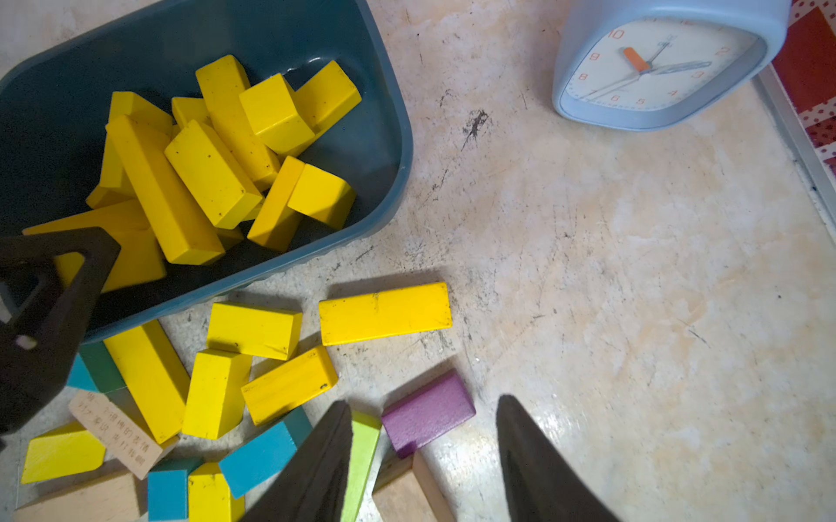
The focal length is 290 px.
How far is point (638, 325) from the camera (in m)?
0.207
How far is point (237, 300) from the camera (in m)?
0.222
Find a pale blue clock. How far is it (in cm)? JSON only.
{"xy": [660, 68], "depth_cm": 16.9}
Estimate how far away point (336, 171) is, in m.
0.224
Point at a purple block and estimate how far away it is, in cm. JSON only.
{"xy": [429, 420], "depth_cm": 19.4}
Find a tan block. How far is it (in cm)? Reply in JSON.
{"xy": [115, 434], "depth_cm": 20.4}
